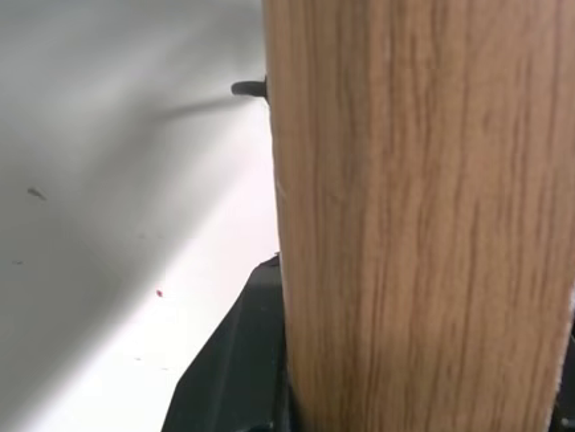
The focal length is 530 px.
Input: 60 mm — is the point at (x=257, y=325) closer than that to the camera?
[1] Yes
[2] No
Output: 2
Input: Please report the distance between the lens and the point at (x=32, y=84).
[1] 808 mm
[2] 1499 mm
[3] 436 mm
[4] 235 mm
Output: 4
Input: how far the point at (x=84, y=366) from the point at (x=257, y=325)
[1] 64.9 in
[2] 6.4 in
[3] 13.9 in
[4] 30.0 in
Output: 2
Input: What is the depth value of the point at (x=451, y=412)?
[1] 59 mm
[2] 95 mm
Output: 1
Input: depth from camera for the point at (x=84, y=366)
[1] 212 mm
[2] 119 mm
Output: 1
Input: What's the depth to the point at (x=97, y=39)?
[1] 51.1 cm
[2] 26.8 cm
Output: 2
